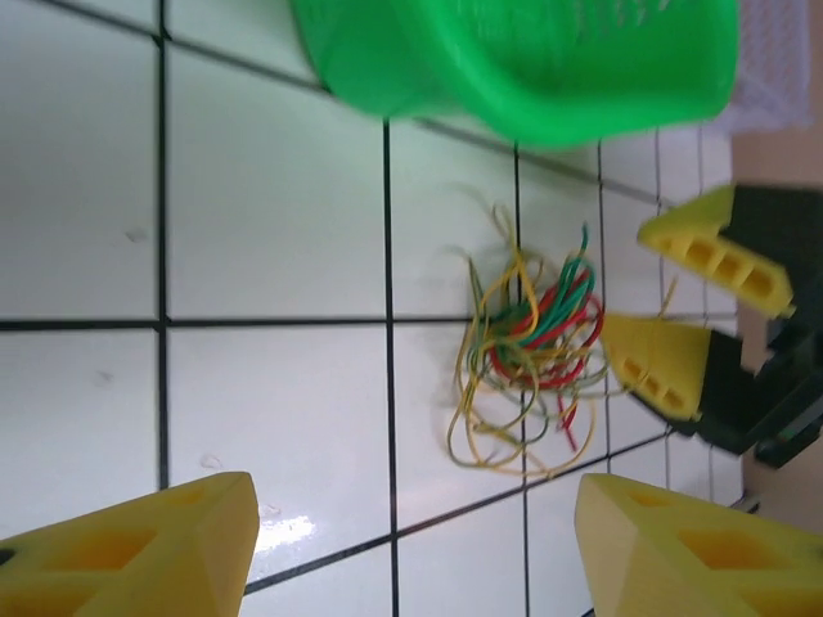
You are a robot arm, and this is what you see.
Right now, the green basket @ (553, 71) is 313 millimetres from the gripper tips.
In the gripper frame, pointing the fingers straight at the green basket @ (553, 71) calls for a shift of 90 millimetres right and 66 millimetres up.
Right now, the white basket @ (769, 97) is 449 millimetres from the gripper tips.
